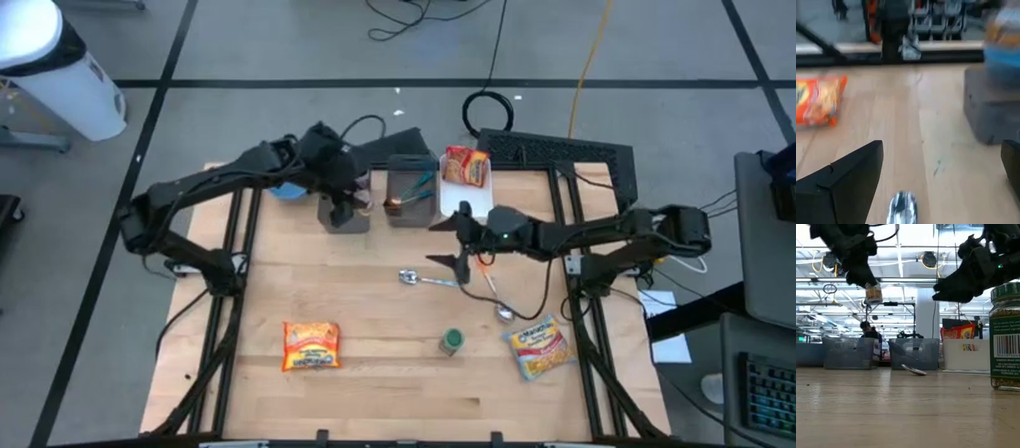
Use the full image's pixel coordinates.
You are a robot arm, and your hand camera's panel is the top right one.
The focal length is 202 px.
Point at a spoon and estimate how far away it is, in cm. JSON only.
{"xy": [902, 205], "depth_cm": 23.5}
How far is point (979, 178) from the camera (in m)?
0.290
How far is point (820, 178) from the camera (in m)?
0.064
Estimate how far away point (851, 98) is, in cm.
44.7
